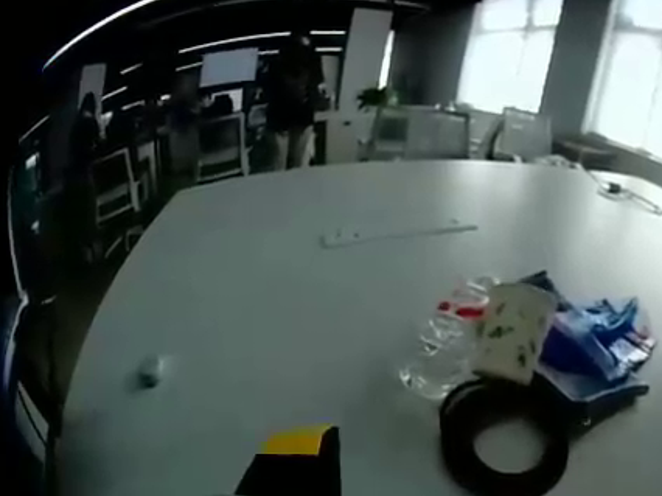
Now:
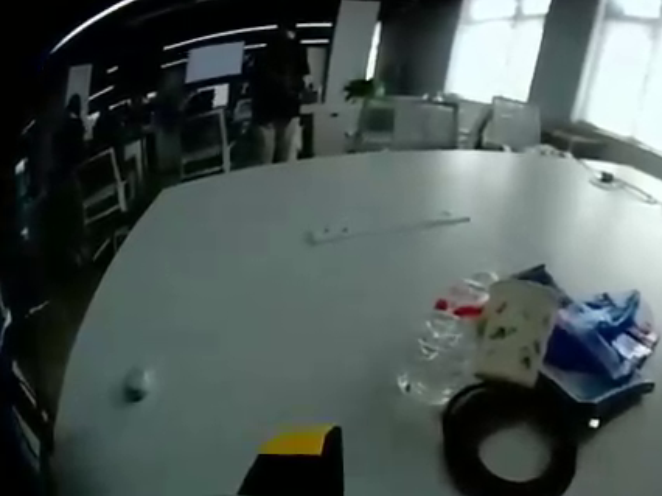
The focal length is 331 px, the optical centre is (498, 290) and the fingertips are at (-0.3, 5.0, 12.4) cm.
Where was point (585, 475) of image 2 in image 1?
[576, 470]
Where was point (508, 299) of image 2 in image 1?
[506, 300]
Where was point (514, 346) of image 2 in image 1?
[510, 345]
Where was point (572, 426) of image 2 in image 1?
[565, 424]
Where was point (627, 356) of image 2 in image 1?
[622, 359]
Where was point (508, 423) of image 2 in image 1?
[504, 418]
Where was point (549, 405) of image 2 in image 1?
[544, 402]
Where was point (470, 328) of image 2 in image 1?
[470, 328]
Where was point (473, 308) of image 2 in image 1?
[474, 309]
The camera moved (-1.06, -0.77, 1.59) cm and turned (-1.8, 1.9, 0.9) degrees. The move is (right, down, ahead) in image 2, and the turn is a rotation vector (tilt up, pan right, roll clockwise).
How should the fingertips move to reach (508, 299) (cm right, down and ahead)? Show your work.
Same point in image 1: (506, 300)
Lens distortion: small
With the camera's turn undone = (506, 300) rotated by (1.8, -1.9, -0.9) degrees = (495, 290)
Disparity in x = 495 - 508 = -13 px
Pixels from centre = 495 - 498 = -3 px
Depth = (focal length * move right - pixels from centre * move ahead) / disparity = (331 * (-1.06) - (-3) * 1.59) / (-13) = (-350.86 - (-4.77)) / (-13) = -346.09 / (-13) = 26.6 cm
Right of the camera = (x - centre x) * depth / focal length = (508 - 498) * 26.6 / 331 = 0.8 cm
Down from the camera = (y - centre y) * depth / focal length = (299 - 290) * 26.6 / 331 = 0.7 cm
From the fingertips = (right, down, depth) - fingertips = (0.8, 0.7, 26.6) - (-0.3, 5.0, 12.4) = (1.1, -4.3, 14.2) cm
Between the fingers? no
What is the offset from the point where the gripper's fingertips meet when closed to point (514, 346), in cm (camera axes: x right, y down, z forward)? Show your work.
Same point in image 1: (510, 345)
Lens distortion: small
With the camera's turn undone = (510, 345) rotated by (1.8, -1.9, -0.9) degrees = (500, 334)
Disparity in x = 500 - 514 = -14 px
Pixels from centre = 500 - 498 = 2 px
Depth = (focal length * move right - pixels from centre * move ahead) / disparity = (331 * (-1.06) - 2 * 1.59) / (-14) = (-350.86 - 3.18) / (-14) = -354.04 / (-14) = 25.3 cm
Right of the camera = (x - centre x) * depth / focal length = (514 - 498) * 25.3 / 331 = 1.2 cm
Down from the camera = (y - centre y) * depth / focal length = (346 - 290) * 25.3 / 331 = 4.3 cm
From the fingertips = (right, down, depth) - fingertips = (1.2, 4.3, 25.3) - (-0.3, 5.0, 12.4) = (1.5, -0.7, 12.9) cm
Between the fingers? no
